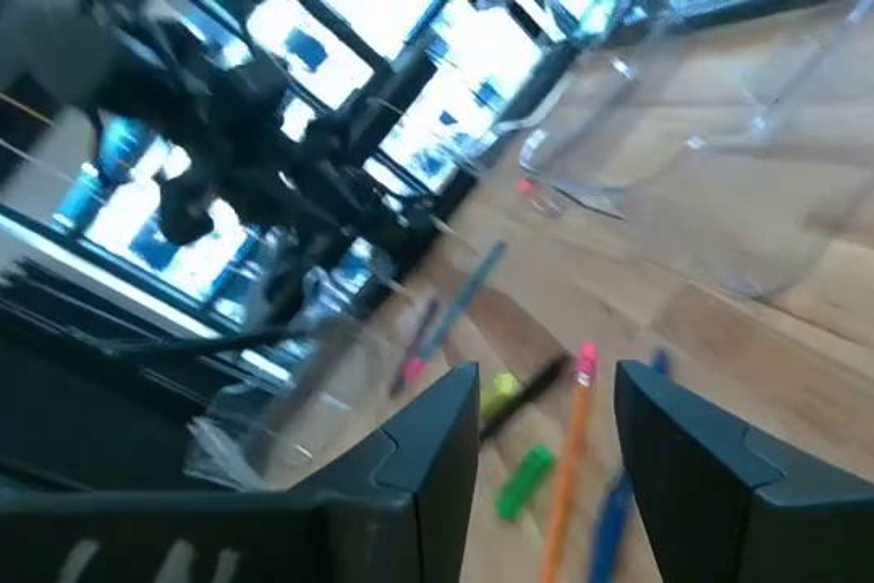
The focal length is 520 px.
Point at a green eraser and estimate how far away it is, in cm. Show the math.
Pixel: (520, 486)
Edges: (499, 514), (548, 450)
Apparent size = sqrt((548 - 499)**2 + (514 - 450)**2) = 81 px
Actual size ~ 5.0 cm
Depth = focal length * actual size / apparent size = 520 * 5.0 / 81 = 32.1 cm
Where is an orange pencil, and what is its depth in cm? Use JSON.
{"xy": [588, 353], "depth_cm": 35.3}
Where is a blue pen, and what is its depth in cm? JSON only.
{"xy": [610, 553], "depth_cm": 25.7}
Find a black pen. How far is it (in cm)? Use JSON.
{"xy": [543, 381], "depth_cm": 37.2}
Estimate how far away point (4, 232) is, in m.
2.437
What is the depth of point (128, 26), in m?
0.348
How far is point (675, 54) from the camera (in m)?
0.514
